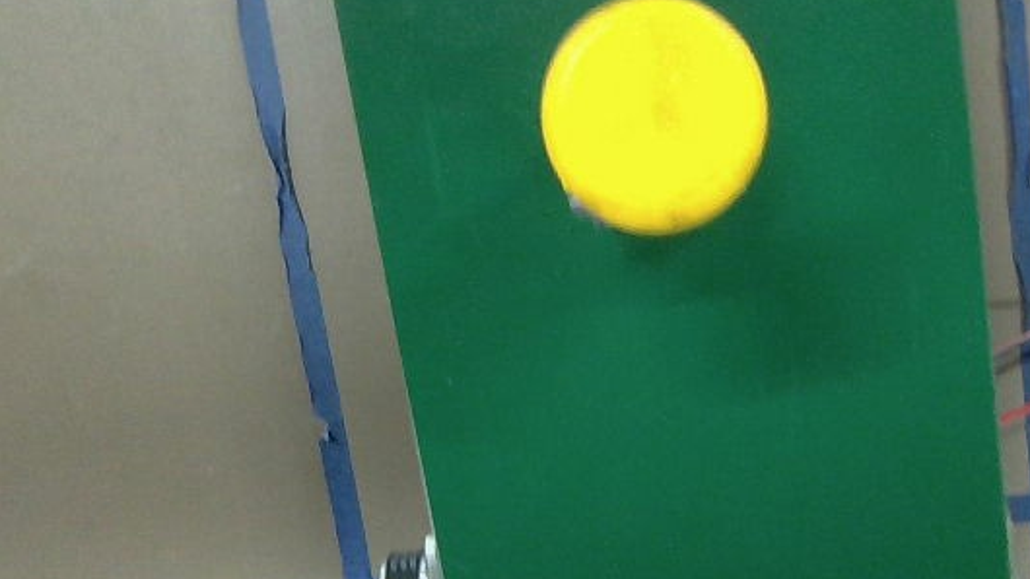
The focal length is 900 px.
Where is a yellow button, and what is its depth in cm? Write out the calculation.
Pixel: (652, 90)
Opposite edges: (543, 113), (766, 113)
Span in pixels = 766 - 543 = 223 px
Actual span ≈ 4.7 cm
Depth = focal length × actual span / span in pixels = 900 × 4.7 / 223 = 19.0 cm
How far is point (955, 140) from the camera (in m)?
0.222
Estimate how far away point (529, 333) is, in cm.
23.1
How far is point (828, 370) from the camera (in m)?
0.232
